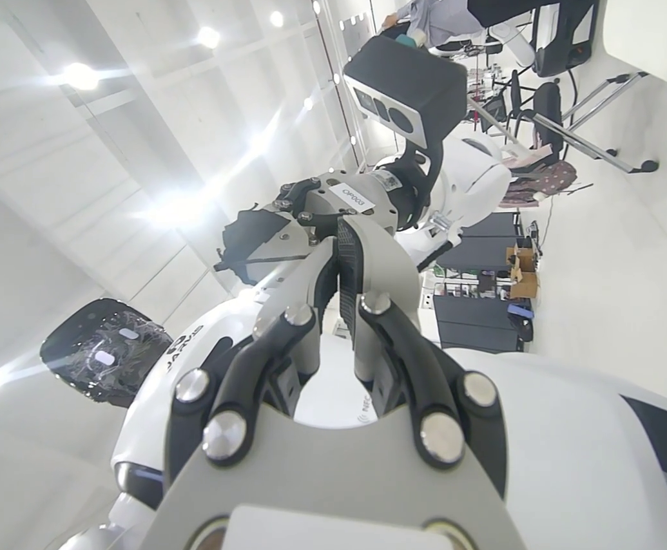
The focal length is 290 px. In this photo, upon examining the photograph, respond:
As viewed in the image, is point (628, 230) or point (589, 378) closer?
point (589, 378)

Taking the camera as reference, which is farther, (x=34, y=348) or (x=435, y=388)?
(x=34, y=348)

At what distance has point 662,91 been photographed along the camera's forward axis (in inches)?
47.89

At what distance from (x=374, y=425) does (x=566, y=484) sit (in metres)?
0.291

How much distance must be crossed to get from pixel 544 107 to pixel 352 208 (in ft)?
6.582

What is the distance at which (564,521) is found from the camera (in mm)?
244

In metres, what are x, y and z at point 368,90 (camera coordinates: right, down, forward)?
(0.019, -0.101, 0.142)

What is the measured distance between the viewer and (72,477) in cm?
374.9

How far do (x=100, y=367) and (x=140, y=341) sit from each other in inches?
2.63

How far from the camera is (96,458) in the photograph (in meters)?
3.894

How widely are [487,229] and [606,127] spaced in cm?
229.7

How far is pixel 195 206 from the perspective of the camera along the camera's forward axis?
174.71 inches

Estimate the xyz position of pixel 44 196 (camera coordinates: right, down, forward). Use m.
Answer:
(-3.269, -0.917, 3.207)

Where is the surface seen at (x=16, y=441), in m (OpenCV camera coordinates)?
(-3.262, 1.669, 3.290)

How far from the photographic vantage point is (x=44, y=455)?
349.0 centimetres

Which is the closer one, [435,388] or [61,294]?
[435,388]

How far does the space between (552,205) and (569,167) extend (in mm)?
1751

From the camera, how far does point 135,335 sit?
23.05 inches

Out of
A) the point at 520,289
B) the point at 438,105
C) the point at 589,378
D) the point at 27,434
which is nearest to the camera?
the point at 438,105

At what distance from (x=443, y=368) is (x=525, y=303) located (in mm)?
4995

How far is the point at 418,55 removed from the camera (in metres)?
0.129

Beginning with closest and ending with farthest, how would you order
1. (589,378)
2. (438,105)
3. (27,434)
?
(438,105) < (589,378) < (27,434)

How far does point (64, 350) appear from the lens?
0.551 meters
